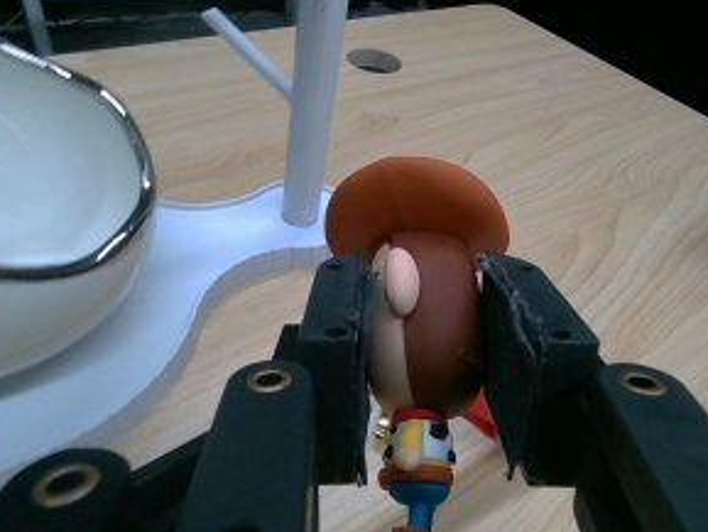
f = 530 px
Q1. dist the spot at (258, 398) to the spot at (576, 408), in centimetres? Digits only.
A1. 4.4

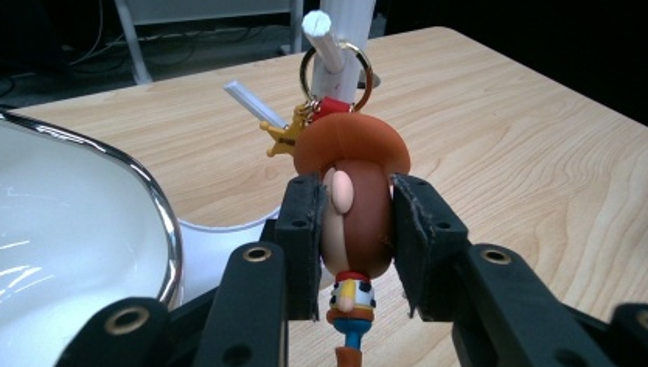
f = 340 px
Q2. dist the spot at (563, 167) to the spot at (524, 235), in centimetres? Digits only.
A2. 11.6

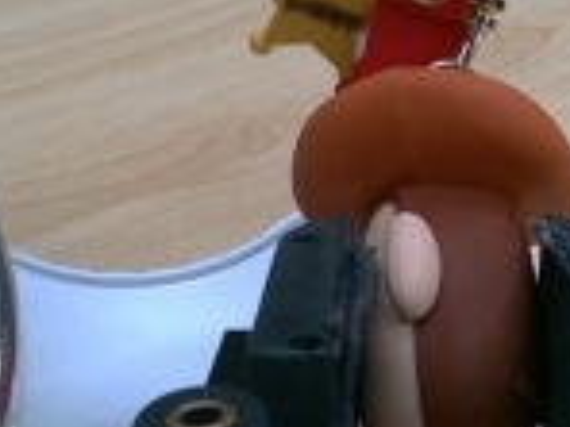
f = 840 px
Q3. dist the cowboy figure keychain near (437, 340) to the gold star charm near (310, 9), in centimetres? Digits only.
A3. 7.1

